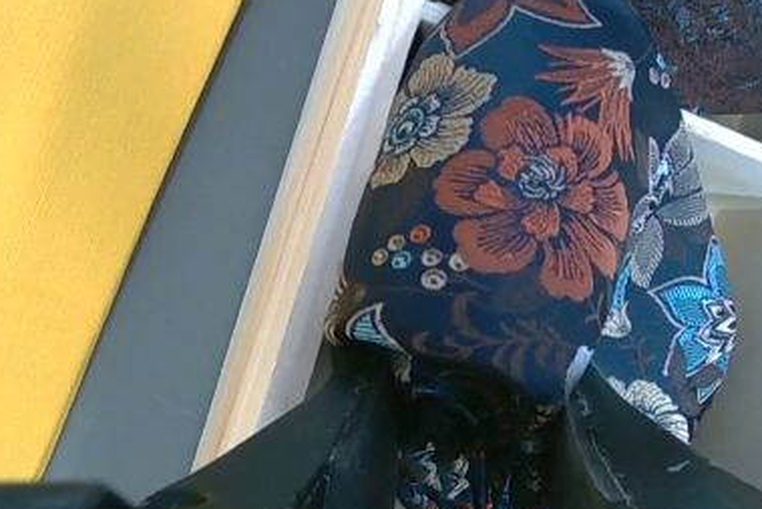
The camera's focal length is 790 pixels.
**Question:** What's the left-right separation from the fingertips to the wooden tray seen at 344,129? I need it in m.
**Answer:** 0.020 meters left or so.

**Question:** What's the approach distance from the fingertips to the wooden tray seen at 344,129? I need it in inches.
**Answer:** Approximately 0.5 inches.

